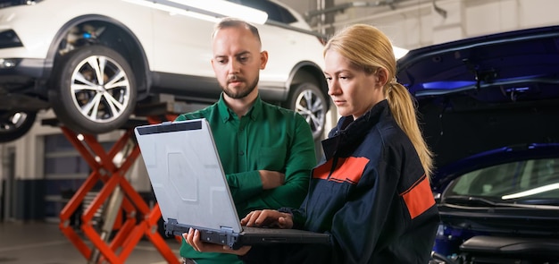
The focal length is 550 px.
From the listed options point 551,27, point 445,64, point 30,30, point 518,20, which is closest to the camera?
point 551,27

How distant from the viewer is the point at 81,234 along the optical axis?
1084 cm

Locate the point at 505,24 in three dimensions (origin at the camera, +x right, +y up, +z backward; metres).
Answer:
(3.26, 1.54, -7.91)

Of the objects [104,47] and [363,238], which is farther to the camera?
[104,47]

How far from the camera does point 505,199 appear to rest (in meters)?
2.90

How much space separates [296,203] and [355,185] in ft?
1.25

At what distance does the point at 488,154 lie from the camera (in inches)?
118

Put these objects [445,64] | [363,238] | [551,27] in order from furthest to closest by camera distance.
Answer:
[445,64], [551,27], [363,238]

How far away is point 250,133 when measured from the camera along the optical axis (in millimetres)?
1591

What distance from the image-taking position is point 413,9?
8.77 metres

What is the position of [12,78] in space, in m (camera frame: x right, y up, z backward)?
(-1.94, 0.39, -3.99)

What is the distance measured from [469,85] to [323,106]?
3.41 metres

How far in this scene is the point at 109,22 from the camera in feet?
14.3

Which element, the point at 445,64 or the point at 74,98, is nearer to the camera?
the point at 445,64

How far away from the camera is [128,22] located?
4469 millimetres

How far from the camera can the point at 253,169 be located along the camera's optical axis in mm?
1562

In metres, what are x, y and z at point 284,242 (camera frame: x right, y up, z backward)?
(0.01, -0.24, -1.18)

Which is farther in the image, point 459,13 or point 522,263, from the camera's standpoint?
point 459,13

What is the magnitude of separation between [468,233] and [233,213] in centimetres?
187

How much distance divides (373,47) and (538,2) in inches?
286

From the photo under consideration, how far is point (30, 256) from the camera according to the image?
328 inches

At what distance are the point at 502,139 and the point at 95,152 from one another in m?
3.94

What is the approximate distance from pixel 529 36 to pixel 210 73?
3.19 metres
